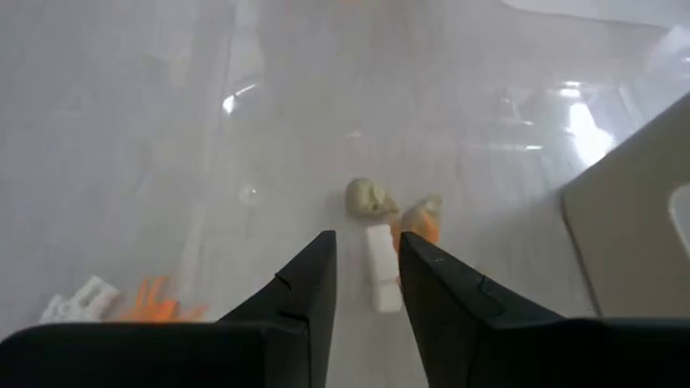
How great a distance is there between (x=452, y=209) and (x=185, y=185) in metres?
0.122

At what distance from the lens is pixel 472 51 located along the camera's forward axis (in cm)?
22.2

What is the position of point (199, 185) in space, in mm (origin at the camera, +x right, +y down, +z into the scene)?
(-62, -3, 151)

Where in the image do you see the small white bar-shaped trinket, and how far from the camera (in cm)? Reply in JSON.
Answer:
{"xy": [380, 267], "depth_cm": 14.7}

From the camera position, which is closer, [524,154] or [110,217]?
[110,217]

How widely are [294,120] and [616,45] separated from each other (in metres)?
0.250

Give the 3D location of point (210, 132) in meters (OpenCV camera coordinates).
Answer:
(-0.062, -0.028, 0.162)

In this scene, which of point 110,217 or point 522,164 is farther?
point 522,164

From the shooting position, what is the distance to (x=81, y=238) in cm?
13.3

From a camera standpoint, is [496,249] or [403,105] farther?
[403,105]

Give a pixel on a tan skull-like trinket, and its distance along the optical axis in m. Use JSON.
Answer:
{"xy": [369, 196], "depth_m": 0.161}

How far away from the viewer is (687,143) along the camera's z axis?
12.2 centimetres

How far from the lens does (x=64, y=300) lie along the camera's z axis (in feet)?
0.402

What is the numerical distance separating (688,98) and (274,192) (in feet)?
0.528

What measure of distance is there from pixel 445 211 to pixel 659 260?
8.2cm

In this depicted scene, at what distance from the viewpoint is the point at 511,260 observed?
164 millimetres

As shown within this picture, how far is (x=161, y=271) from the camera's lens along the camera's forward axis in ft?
0.438

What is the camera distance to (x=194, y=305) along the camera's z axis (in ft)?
0.428

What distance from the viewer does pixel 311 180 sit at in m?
0.162
